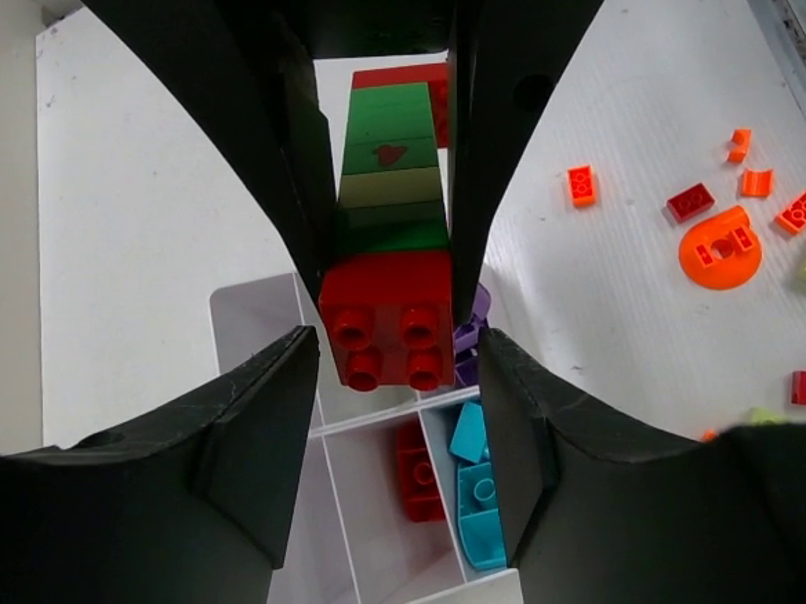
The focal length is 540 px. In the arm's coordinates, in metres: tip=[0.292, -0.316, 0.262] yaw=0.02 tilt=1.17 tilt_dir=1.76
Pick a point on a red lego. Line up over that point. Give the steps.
Red lego: pixel (384, 304)
Where the gripper would land: (392, 339)
Error right in the picture ≈ 0.008 m
Error up in the picture ≈ 0.006 m
Picture right, in the arm's axes = (cos(yaw), sin(yaw)) = (cos(0.02), sin(0.02)) = (1.000, 0.020)
Picture up, in the arm's axes = (-sin(yaw), cos(yaw)) = (-0.020, 1.000)
Move = error right · picture right + error up · picture up = 0.008 · (1.000, 0.020) + 0.006 · (-0.020, 1.000) = (0.008, 0.006) m
New position = tip + move = (0.292, -0.316) + (0.008, 0.006) = (0.300, -0.310) m
Distance to move = √(0.008² + 0.006²) = 0.010 m
Lined up before the move (within 0.02 m)? 0.010 < 0.02, so yes
